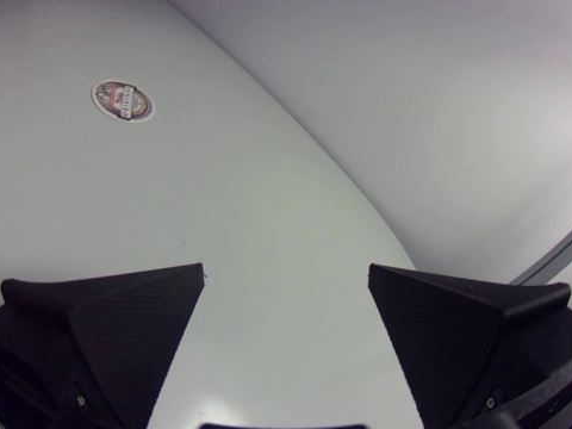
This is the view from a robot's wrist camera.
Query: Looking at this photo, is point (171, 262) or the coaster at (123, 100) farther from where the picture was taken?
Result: The coaster at (123, 100), I'd say.
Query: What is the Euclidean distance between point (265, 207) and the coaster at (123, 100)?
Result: Roughly 258 mm in a straight line.
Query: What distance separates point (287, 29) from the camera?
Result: Maybe 677 mm.
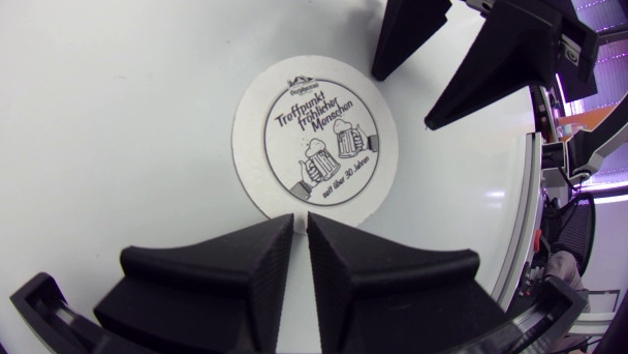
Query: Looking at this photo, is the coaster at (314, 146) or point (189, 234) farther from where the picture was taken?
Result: The coaster at (314, 146), I'd say.
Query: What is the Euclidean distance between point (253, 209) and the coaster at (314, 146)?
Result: Roughly 45 mm in a straight line.
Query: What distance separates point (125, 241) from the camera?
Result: Maybe 82 mm.
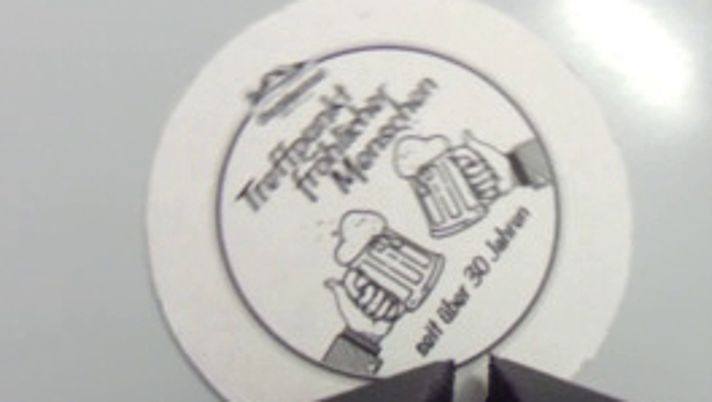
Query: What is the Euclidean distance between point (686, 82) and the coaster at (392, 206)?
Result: Roughly 79 mm in a straight line.
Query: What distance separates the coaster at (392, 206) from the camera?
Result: Maybe 123 mm.
